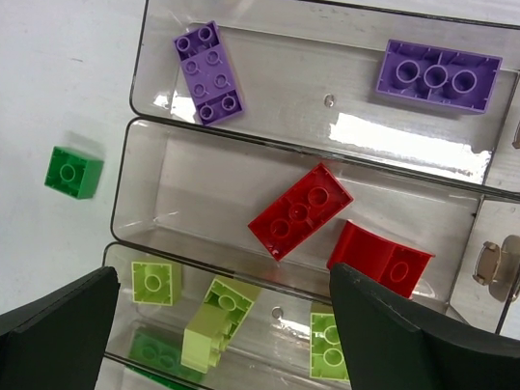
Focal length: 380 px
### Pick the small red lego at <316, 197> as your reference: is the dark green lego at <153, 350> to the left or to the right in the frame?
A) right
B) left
B

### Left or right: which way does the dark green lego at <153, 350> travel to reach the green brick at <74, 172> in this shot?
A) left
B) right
A

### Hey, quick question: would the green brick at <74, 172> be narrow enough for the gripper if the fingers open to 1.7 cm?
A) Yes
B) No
B

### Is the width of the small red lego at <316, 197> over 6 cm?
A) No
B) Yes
A

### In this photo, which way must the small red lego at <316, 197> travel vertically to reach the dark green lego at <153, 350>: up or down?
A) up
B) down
B

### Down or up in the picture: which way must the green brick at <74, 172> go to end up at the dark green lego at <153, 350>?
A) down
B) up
A

